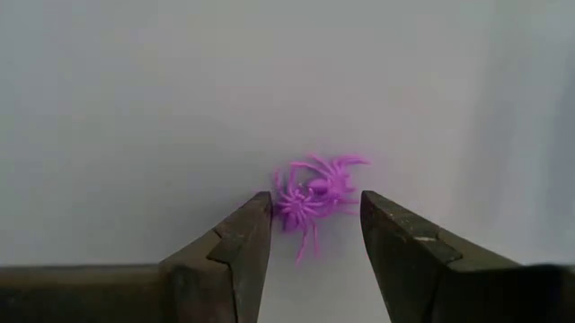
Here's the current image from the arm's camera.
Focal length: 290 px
how far r the fingers from the purple spider near (300,206)

Approximately 0.8 cm

